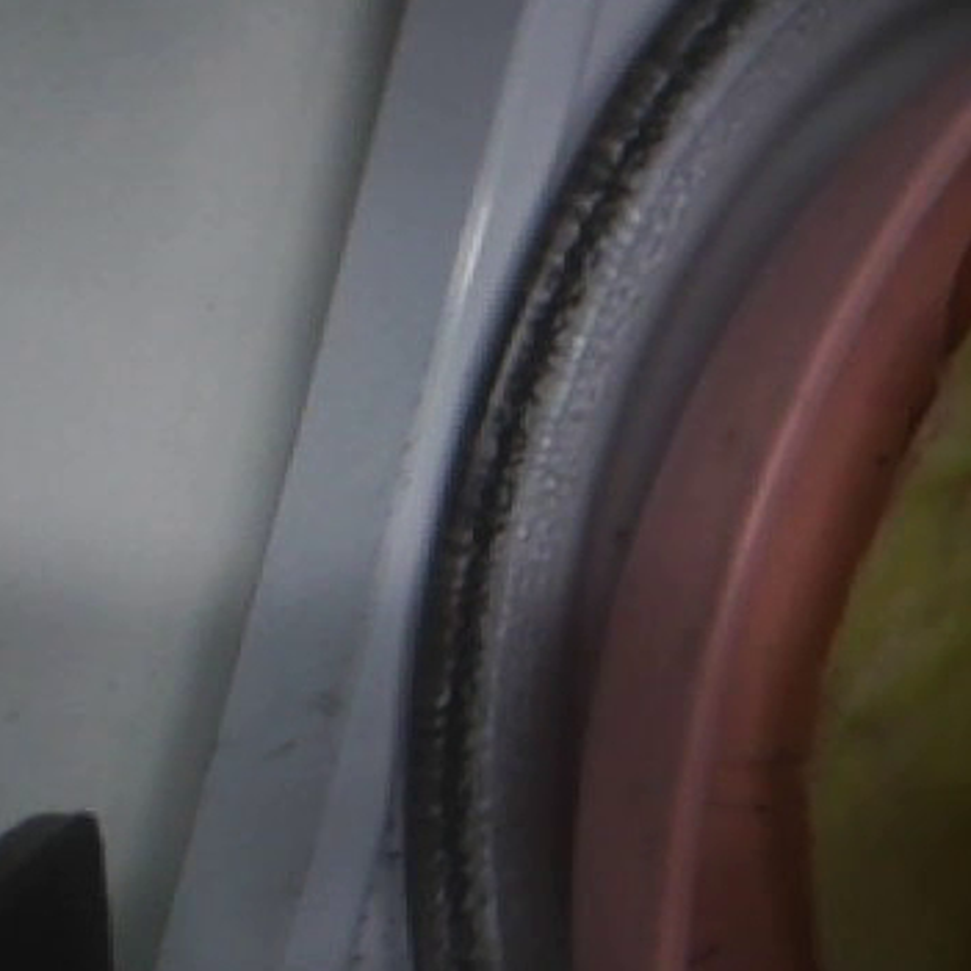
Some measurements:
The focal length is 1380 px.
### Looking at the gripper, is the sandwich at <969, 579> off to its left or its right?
right

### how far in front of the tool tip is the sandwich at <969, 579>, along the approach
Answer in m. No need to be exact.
approx. 0.05 metres

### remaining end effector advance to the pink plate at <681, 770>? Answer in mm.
approx. 10 millimetres

